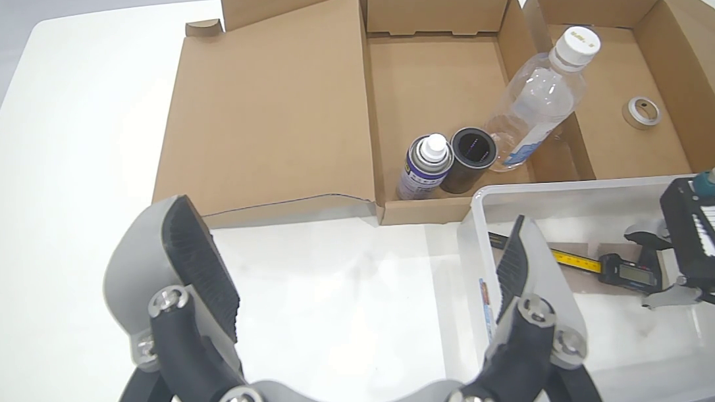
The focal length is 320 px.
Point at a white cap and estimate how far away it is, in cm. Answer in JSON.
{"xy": [577, 47], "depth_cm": 23.5}
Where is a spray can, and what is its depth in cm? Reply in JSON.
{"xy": [430, 153], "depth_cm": 29.0}
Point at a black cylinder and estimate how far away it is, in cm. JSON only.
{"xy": [475, 149], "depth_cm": 34.4}
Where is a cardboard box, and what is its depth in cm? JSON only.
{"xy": [296, 112], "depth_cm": 37.5}
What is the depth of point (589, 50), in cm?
23.4
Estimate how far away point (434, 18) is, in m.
0.450
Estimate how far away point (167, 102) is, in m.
0.432
